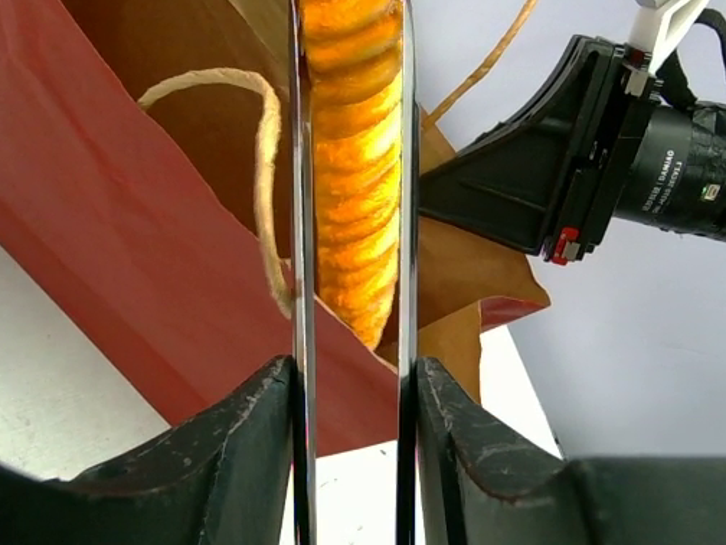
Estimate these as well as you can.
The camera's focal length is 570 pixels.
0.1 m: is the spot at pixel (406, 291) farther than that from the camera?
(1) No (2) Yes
2
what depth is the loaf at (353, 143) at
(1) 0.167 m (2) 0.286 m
1
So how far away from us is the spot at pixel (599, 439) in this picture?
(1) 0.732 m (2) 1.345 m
1
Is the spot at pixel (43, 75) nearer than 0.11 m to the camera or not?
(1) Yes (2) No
2
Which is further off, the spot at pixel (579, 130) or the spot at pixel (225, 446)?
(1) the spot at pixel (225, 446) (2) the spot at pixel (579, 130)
2
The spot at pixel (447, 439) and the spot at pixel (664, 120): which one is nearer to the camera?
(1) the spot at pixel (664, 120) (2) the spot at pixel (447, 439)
2
